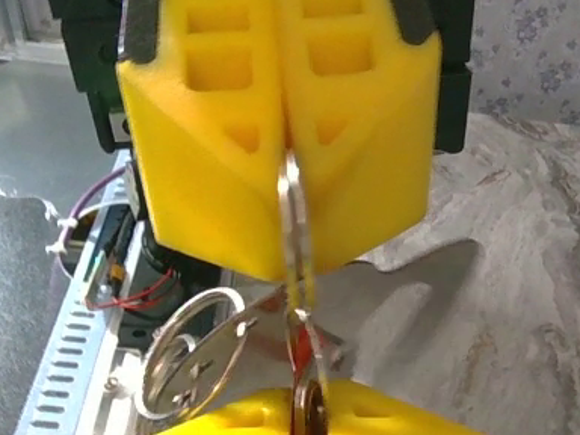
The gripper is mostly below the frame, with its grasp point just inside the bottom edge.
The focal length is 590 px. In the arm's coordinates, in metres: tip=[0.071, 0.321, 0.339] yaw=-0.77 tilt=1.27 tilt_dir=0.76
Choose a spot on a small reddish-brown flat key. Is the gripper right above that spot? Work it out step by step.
Small reddish-brown flat key: at (304, 432)
Going straight down, the gripper lands: below the picture
Offset right in the picture: about -0.002 m
Offset up in the picture: about -0.006 m, after correcting for the viewing angle (in raw pixels, the point is above the landing spot)
Picture right, in the arm's axes = (cos(yaw), sin(yaw)) = (cos(-0.77), sin(-0.77)) = (0.718, -0.696)
Picture up, in the arm's axes = (-sin(yaw), cos(yaw)) = (0.696, 0.718)
Move = offset right * picture right + offset up * picture up = -0.002 * (0.718, -0.696) + (-0.006) * (0.696, 0.718) = (-0.006, -0.003) m
Goal = tip + move = (0.071, 0.321) + (-0.006, -0.003) = (0.065, 0.318) m
Length of the move = sqrt((-0.006)^2 + (-0.003)^2) = 0.007 m
Lined up (within 0.02 m)? 0.007 < 0.02, so yes
